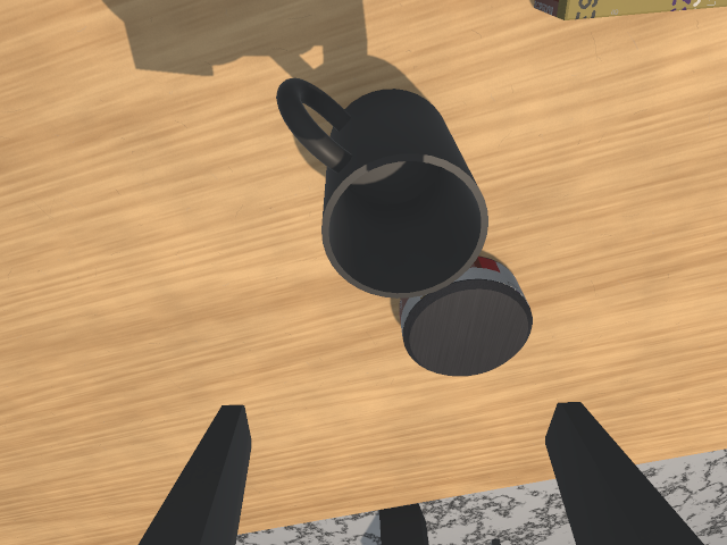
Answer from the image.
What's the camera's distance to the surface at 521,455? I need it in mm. 452
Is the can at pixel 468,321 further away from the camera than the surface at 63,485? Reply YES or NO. NO
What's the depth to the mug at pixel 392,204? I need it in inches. 11.3
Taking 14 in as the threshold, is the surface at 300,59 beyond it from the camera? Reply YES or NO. NO
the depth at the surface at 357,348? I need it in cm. 36.3
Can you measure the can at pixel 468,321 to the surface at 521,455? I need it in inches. 8.7
